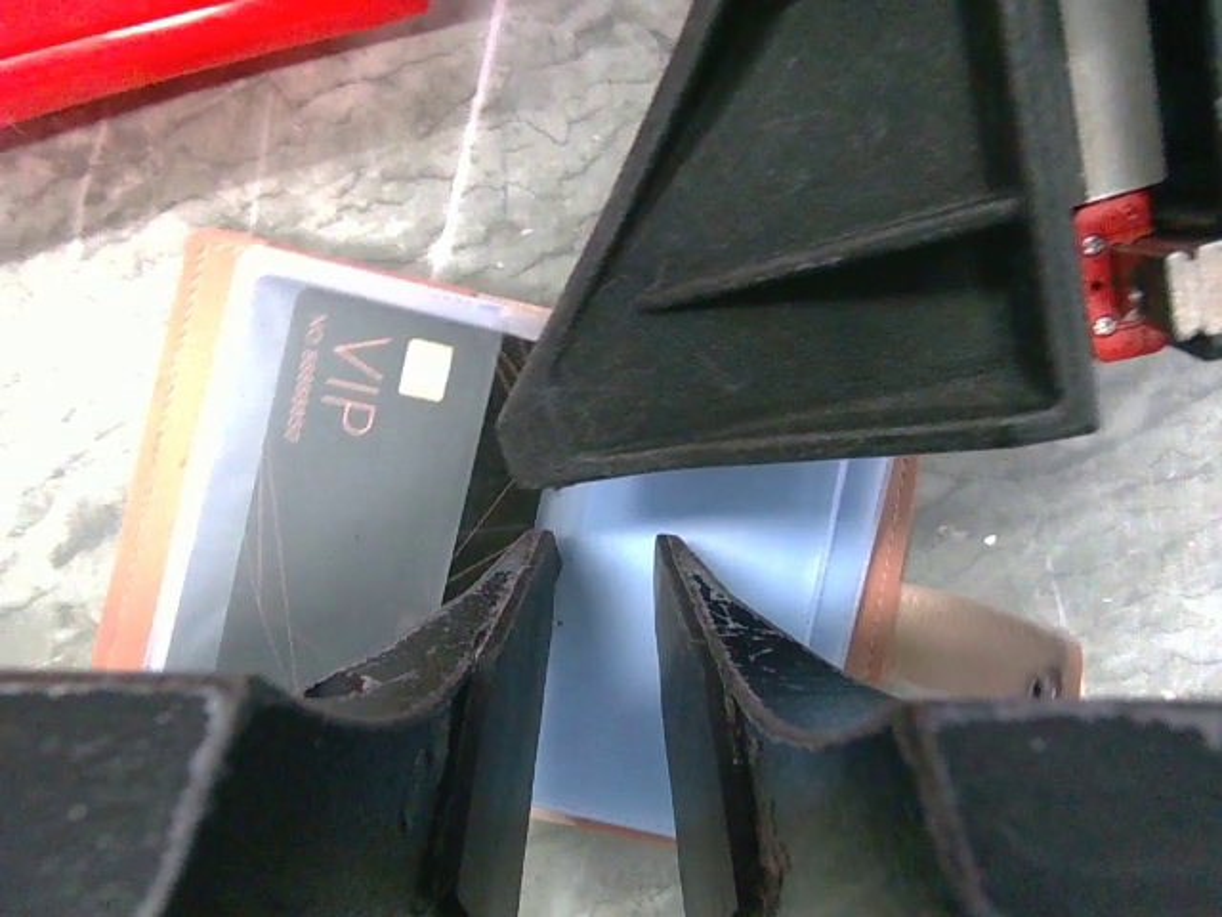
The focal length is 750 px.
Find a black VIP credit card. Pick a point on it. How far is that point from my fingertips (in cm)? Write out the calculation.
Where the fingertips would meet: pixel (615, 558), depth ~ 14.9 cm
Black VIP credit card: pixel (367, 488), depth ~ 15.5 cm
Ahead = object depth - fingertip depth = 15.5 - 14.9 = 0.6 cm
Right of the fingertips ~ -5.1 cm
Down from the fingertips ~ -1.4 cm
Total distance = sqrt(ahead**2 + right**2 + down**2) = sqrt(0.6**2 + (-5.1)**2 + (-1.4)**2) = 5.3 cm
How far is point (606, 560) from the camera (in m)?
0.158
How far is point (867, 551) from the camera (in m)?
0.161
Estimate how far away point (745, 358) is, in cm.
10.0
